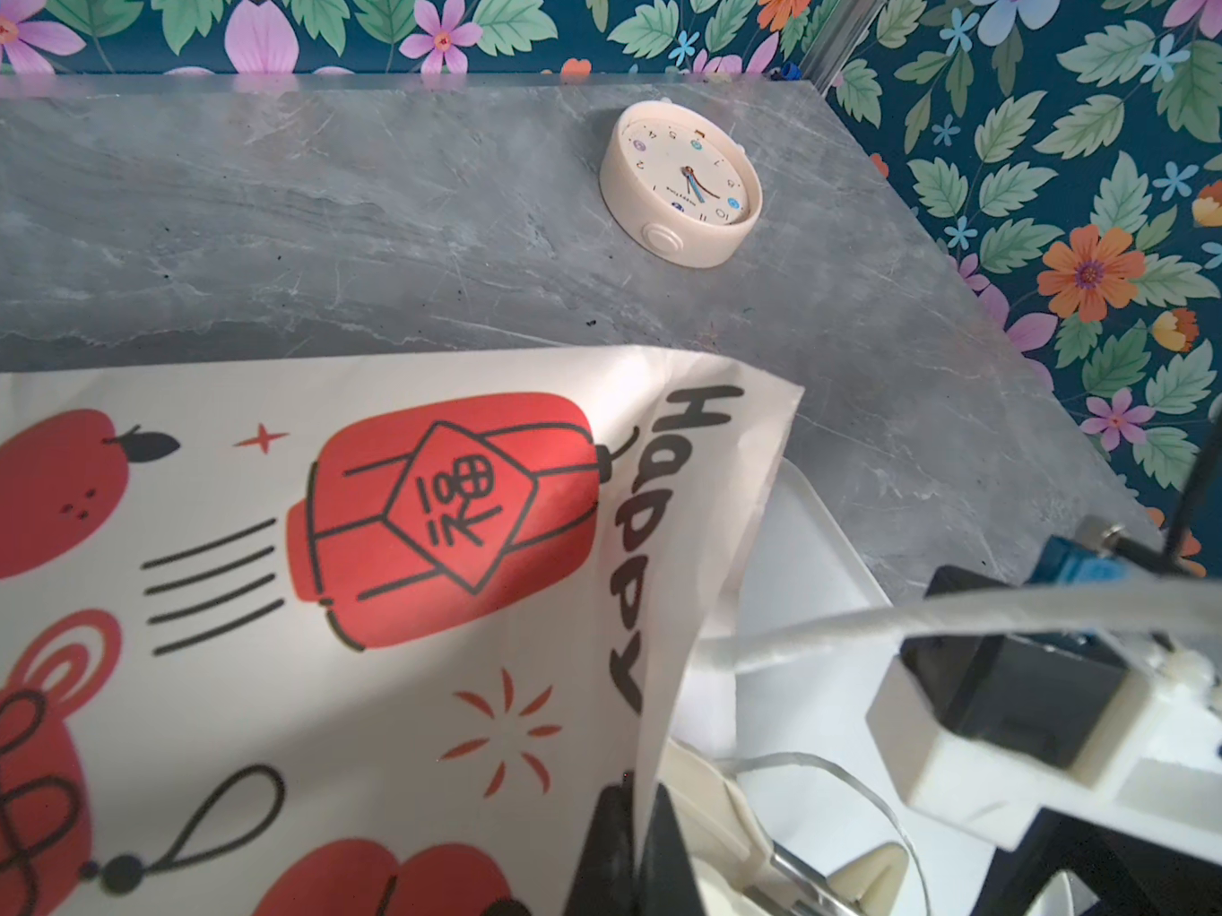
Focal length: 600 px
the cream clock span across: 119 mm.
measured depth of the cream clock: 448 mm.
